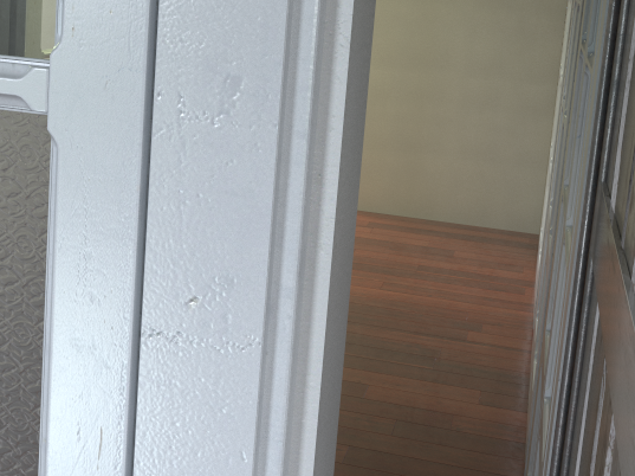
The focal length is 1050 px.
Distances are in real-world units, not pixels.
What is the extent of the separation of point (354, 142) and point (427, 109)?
6.39 metres

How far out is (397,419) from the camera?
412 cm

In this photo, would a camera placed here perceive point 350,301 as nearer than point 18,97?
No

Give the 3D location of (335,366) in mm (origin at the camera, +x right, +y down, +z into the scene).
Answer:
(14, 102, 853)

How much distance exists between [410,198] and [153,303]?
6553 mm

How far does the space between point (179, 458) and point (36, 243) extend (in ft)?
0.65

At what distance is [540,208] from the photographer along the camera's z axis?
7.10 metres

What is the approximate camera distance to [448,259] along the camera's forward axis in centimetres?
635

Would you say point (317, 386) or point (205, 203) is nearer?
point (205, 203)

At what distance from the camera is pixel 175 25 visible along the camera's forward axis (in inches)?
28.4

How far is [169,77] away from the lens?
28.8 inches

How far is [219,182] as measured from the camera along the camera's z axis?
74cm

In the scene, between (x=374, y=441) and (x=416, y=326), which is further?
(x=416, y=326)

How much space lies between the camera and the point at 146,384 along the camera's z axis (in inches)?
31.2

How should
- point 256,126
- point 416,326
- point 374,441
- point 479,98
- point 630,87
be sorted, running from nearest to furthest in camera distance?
point 256,126, point 630,87, point 374,441, point 416,326, point 479,98

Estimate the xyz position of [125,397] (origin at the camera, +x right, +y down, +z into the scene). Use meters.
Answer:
(-0.15, 0.12, 0.81)

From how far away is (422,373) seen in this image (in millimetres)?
4588

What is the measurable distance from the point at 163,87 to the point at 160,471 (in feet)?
0.96

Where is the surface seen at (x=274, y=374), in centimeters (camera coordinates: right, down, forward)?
(-3, 10, 78)

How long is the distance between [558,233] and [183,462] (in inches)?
94.9

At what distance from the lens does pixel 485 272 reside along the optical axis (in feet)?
20.2

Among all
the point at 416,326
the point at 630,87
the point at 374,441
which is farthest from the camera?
the point at 416,326

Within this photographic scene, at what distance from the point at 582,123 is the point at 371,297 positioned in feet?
10.2
